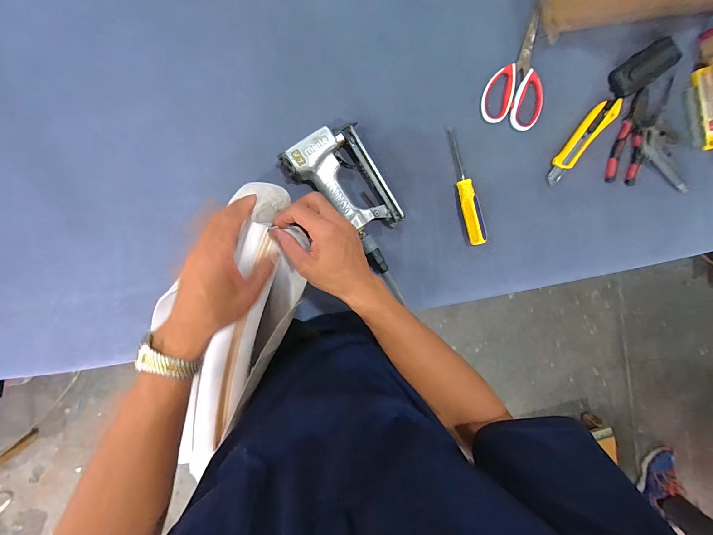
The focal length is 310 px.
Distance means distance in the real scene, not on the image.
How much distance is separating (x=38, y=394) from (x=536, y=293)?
218.8 centimetres

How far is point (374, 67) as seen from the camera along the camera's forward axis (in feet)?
1.674

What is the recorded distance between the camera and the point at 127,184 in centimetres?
51.5

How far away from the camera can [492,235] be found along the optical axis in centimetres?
56.1

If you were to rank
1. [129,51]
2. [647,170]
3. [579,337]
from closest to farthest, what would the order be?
[129,51] → [647,170] → [579,337]

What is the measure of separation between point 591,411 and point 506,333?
510 mm

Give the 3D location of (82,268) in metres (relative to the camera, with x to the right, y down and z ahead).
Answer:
(-0.468, 0.002, 0.533)

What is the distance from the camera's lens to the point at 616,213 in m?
0.556

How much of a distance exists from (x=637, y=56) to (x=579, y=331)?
46.44 inches

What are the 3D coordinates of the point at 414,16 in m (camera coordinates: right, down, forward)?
(0.093, -0.401, 0.498)

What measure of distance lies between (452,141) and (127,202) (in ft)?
1.822

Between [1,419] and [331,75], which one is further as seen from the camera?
[1,419]

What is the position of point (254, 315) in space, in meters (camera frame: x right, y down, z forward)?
(-0.125, 0.059, 0.384)

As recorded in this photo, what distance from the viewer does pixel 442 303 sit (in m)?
0.587

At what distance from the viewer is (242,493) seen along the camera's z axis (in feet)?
0.811

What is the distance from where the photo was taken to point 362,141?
52.1 centimetres

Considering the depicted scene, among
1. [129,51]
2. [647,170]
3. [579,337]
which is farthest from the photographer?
[579,337]

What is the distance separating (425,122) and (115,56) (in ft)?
1.617

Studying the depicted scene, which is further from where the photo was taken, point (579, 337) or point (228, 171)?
point (579, 337)

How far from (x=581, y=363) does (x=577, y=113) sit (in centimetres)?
125.8

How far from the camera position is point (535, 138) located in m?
0.529

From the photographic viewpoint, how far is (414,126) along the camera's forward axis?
0.518 m

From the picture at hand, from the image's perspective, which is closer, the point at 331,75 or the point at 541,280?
the point at 331,75
